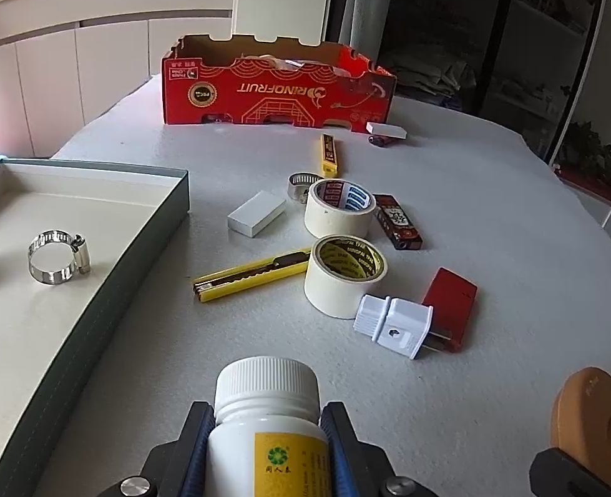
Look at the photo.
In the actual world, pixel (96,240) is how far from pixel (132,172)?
6.5 cm.
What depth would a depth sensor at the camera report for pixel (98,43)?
106.6 cm.
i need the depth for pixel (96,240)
25.0 cm.
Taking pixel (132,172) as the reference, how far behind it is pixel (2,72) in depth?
77.7 cm.
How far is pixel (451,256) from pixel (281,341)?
17.6 cm.
